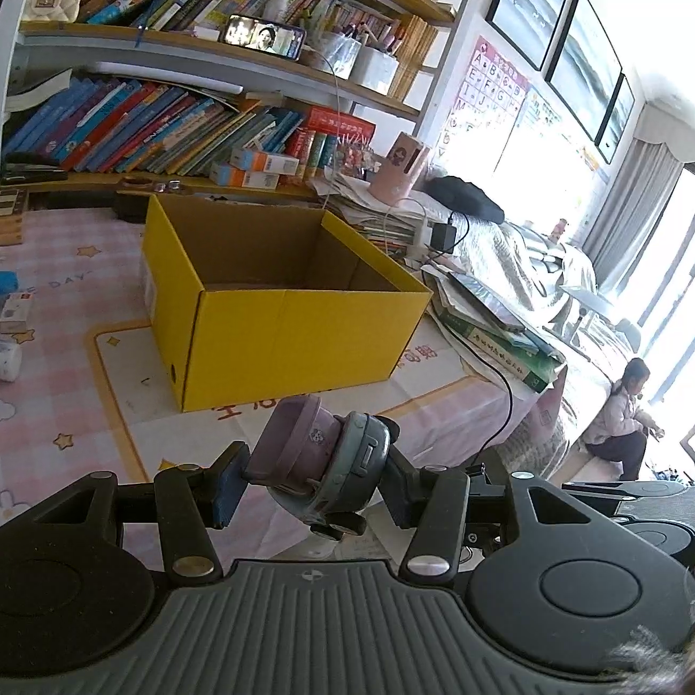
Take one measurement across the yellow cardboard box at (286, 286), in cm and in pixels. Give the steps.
True size ≈ 26.7 cm
Endpoints: (150, 306), (405, 270)
Apparent size = √((405 − 150)² + (306 − 270)²) = 258 px
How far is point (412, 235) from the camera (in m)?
0.828
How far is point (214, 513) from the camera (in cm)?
9.6
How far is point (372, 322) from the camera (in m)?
0.370
